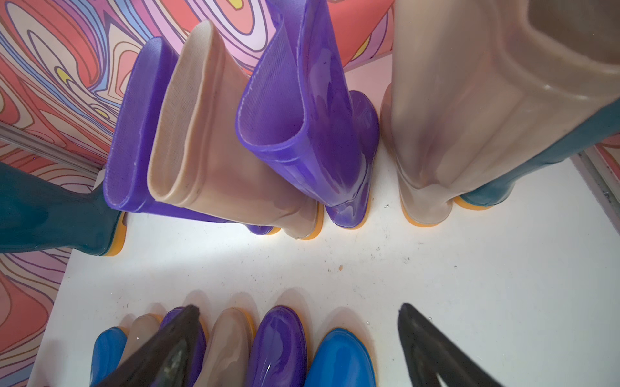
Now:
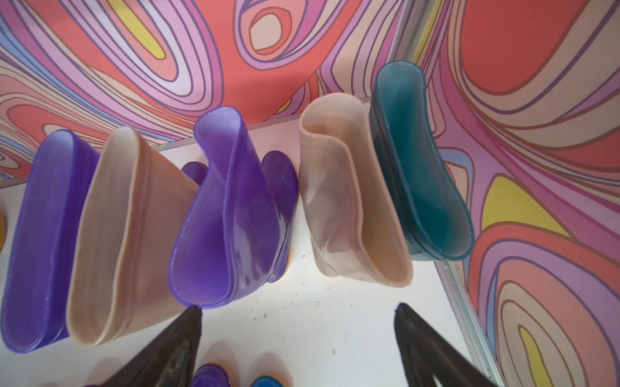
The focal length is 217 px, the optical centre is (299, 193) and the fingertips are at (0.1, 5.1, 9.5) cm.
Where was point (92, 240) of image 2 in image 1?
[171, 120]
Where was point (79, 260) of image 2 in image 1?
[160, 132]
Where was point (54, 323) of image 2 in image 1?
[140, 189]
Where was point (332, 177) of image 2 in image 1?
[450, 33]
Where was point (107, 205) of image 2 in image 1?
[186, 95]
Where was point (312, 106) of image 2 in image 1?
out of view
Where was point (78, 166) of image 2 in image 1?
[163, 69]
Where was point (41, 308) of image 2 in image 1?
[130, 170]
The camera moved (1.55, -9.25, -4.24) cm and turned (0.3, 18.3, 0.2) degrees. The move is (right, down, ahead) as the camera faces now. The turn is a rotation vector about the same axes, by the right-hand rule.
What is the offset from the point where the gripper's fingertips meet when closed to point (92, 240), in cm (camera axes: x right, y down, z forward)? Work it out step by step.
In image 1: (171, 120)
Lens distortion: small
Corrected for the turn = (171, 120) rotated by (-0.3, -18.3, -0.2) degrees = (51, 100)
Parallax in y = 100 - 240 = -140 px
Pixels from centre = 100 - 193 = -93 px
Depth = (focal length * move down - pixels from centre * move ahead) / parallax = (217 * (-9.25) - (-93) * (-4.24)) / (-140) = (-2007.25 - 394.32) / (-140) = -2401.57 / (-140) = 17.2 cm
Right of the camera: about -16.4 cm
Down from the camera: about 3.5 cm
From the fingertips = (right, down, depth) - fingertips = (-16.4, 3.5, 17.2) - (0.1, 5.1, 9.5) = (-16.5, -1.6, 7.7) cm
Between the fingers? no
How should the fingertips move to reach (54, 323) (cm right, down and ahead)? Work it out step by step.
In image 1: (140, 189)
Lens distortion: small
Corrected for the turn = (140, 189) rotated by (-0.3, -18.3, -0.2) degrees = (-6, 190)
Parallax in y = 190 - 323 = -133 px
Pixels from centre = 190 - 193 = -3 px
Depth = (focal length * move down - pixels from centre * move ahead) / parallax = (217 * (-9.25) - (-3) * (-4.24)) / (-133) = (-2007.25 - 12.72) / (-133) = -2019.97 / (-133) = 15.2 cm
Right of the camera: about -17.1 cm
Down from the camera: about 8.5 cm
From the fingertips = (right, down, depth) - fingertips = (-17.1, 8.5, 15.2) - (0.1, 5.1, 9.5) = (-17.2, 3.4, 5.7) cm
Between the fingers? no
